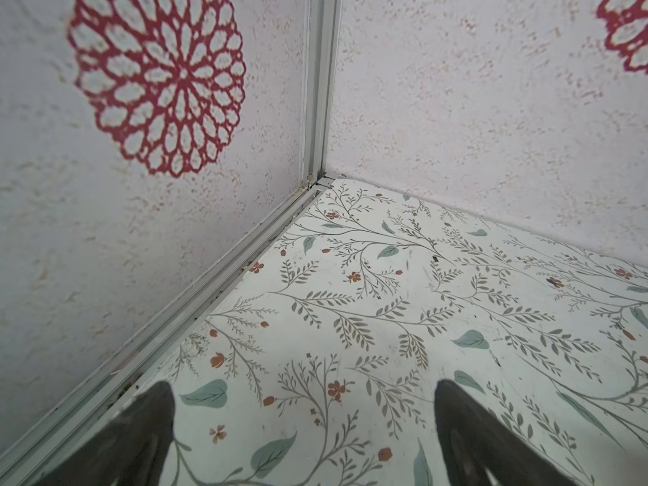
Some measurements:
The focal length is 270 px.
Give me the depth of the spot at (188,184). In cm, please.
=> Roughly 27.1 centimetres from the viewpoint.
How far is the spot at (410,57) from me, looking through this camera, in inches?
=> I'd say 14.4 inches.
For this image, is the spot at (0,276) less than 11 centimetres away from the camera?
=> no
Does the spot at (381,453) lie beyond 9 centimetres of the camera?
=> yes
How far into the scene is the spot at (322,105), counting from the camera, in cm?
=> The depth is 43.1 centimetres.
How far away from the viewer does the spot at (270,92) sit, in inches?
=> It's 13.3 inches away.
